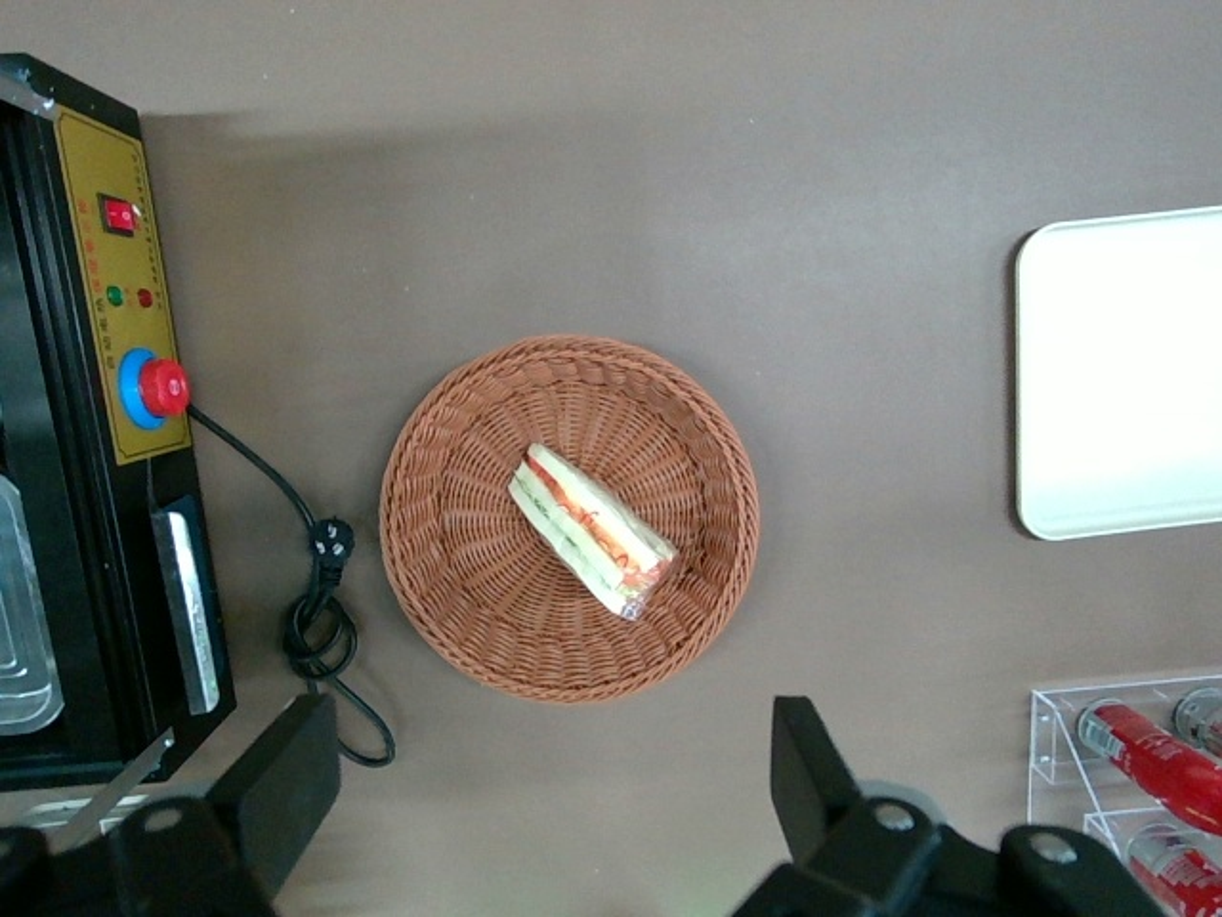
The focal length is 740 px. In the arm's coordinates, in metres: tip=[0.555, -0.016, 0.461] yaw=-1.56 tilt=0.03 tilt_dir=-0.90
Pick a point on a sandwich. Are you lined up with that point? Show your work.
Sandwich: at (592, 530)
Spot straight below the gripper: (584, 453)
Offset right in the picture ≈ 0.006 m
Offset up in the picture ≈ -0.044 m
Picture right, in the arm's axes = (cos(yaw), sin(yaw)) = (cos(-1.56), sin(-1.56)) = (0.011, -1.000)
Picture up, in the arm's axes = (-sin(yaw), cos(yaw)) = (1.000, 0.011)
Move = offset right · picture right + offset up · picture up = 0.006 · (0.011, -1.000) + (-0.044) · (1.000, 0.011) = (-0.044, -0.006) m
Goal = tip + move = (0.555, -0.016) + (-0.044, -0.006) = (0.511, -0.022) m
Length of the move = √((-0.044)² + (-0.006)²) = 0.044 m
Lined up (within 0.02 m)? 0.044 ≥ 0.02, so no
